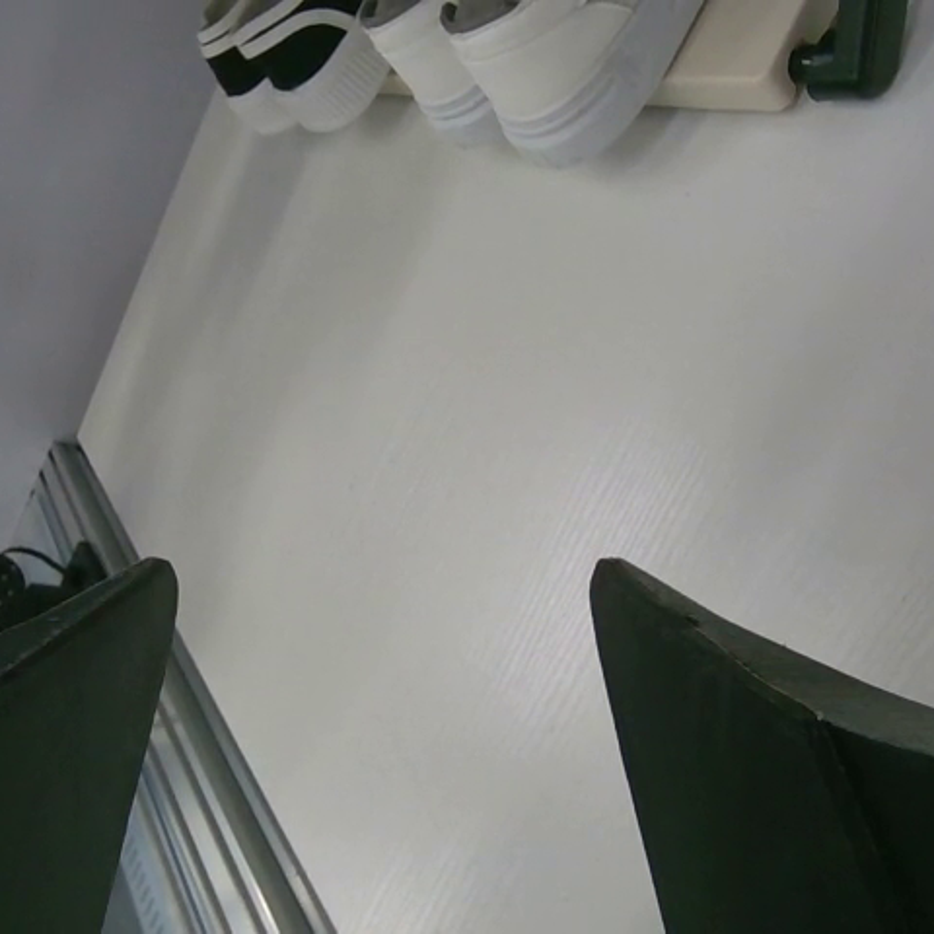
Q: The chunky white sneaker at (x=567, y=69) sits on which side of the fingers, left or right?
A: right
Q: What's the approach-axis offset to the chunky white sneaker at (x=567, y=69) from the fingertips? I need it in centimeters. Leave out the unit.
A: 24.8
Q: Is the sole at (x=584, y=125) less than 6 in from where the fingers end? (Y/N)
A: N.
